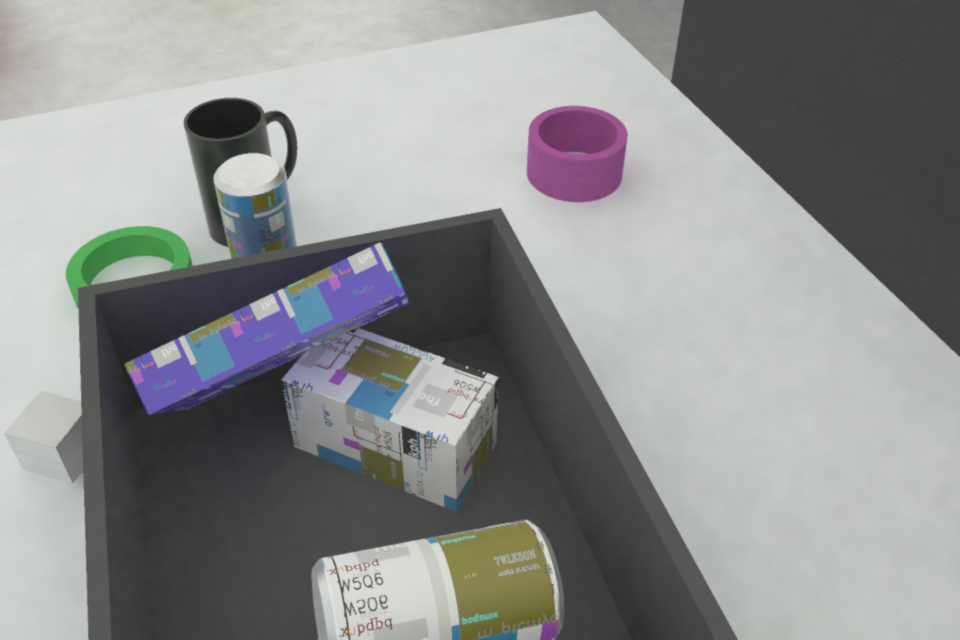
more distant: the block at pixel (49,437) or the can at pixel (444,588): the block
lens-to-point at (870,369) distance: 765mm
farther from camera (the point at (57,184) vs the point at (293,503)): the point at (57,184)
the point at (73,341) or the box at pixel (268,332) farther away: the point at (73,341)
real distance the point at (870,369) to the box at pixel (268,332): 473mm
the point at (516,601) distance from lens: 488mm
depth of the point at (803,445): 709mm
